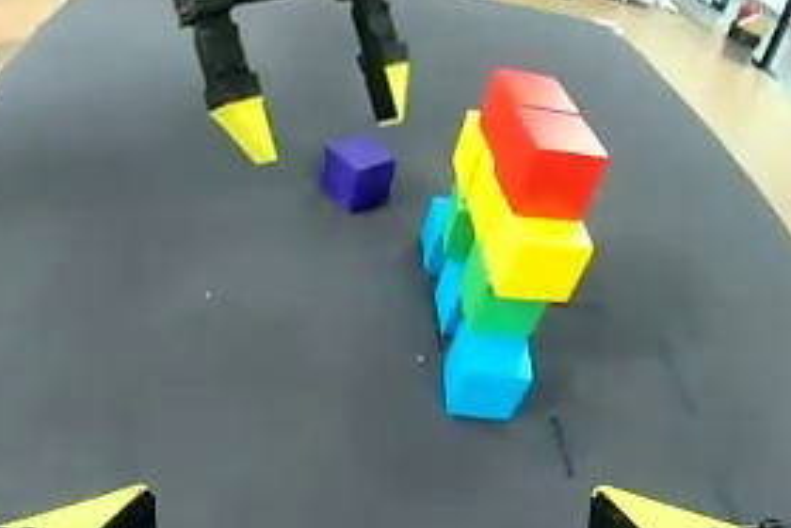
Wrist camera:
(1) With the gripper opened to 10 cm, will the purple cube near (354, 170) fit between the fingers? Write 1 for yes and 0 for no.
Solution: 1
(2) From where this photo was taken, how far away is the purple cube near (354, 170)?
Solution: 12.7 in
